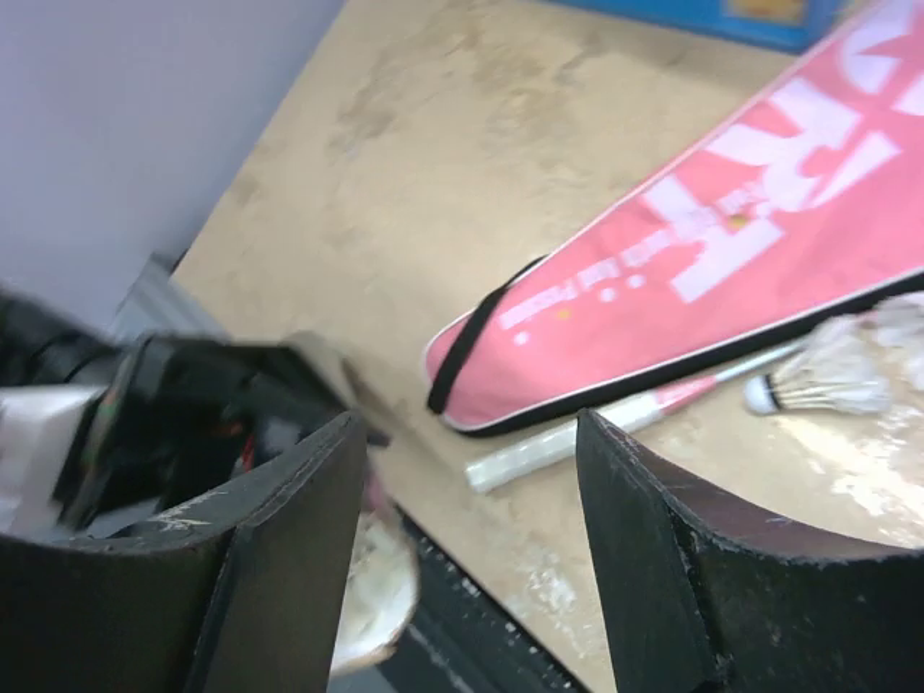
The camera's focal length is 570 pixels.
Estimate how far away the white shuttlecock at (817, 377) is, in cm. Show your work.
Real size: about 5.2 cm
Edge pixels: (817, 328), (817, 407)
Size in pixels = 407 - 328 = 79 px
Distance from the camera = focal length * real size / size in pixels = 570 * 5.2 / 79 = 37.5 cm
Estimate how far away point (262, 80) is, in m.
0.706
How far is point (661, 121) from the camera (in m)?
0.489
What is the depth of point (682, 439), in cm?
42.5
